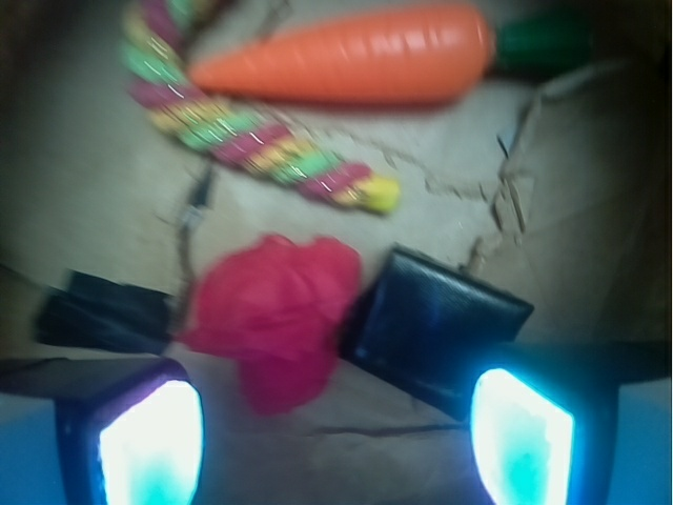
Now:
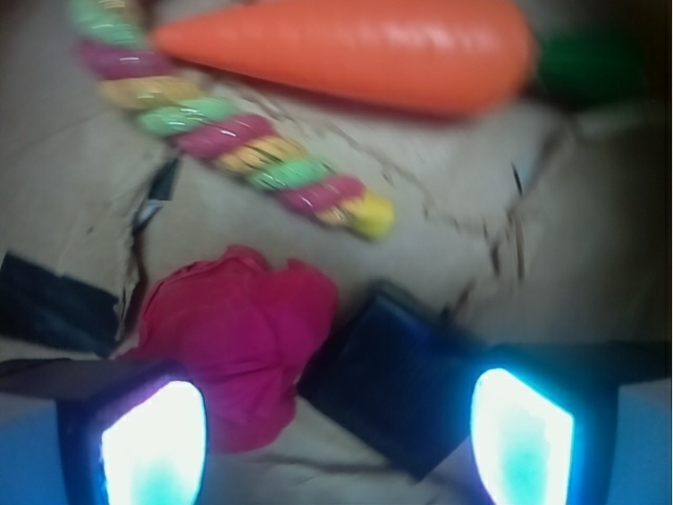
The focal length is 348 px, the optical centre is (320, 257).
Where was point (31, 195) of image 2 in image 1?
[89, 218]
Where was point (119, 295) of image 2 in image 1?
[171, 292]
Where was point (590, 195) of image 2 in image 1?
[567, 150]
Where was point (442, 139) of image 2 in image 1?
[431, 123]
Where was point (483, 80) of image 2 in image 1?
[455, 66]
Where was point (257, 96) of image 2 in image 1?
[276, 112]
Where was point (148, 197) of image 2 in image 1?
[192, 206]
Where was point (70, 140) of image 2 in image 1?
[121, 167]
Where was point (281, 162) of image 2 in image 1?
[299, 158]
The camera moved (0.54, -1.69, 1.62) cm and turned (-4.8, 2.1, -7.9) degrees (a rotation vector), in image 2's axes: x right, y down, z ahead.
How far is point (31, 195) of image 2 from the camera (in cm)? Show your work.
Match in image 1: (89, 218)
Lens distortion: too large to triangulate
Depth ~ 10.4 cm
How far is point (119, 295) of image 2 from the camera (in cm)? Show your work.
Match in image 1: (171, 292)
Lens distortion: small
Without the rotation = (171, 292) rotated by (4.8, -2.1, 7.9) degrees = (155, 241)
Parallax in y = 241 - 295 = -54 px
Pixels from centre = 241 - 257 = -16 px
Depth = (focal length * move down - pixels from centre * move ahead) / parallax = (348 * (-1.69) - (-16) * 1.62) / (-54) = (-588.12 - (-25.92)) / (-54) = -562.2 / (-54) = 10.4 cm
